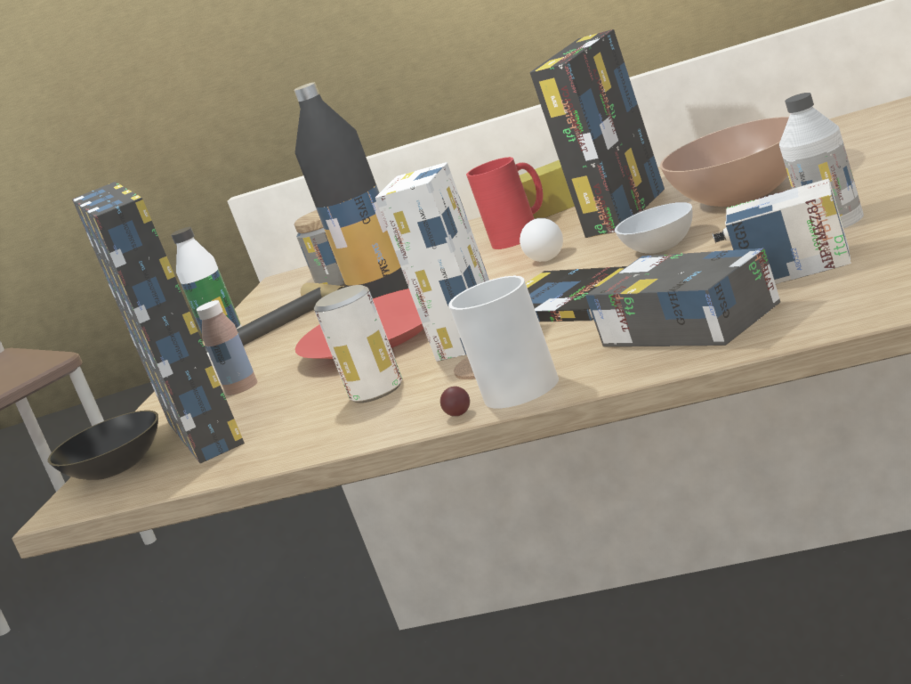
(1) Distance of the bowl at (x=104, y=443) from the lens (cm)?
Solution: 202 centimeters from the camera.
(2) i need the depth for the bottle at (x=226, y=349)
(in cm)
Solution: Roughly 207 centimeters from the viewpoint.
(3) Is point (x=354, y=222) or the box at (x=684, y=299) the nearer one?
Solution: The nearer one is the box at (x=684, y=299).
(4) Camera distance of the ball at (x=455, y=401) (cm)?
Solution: 171 centimeters, roughly.
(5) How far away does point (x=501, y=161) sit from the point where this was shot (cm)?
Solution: 233 centimeters.
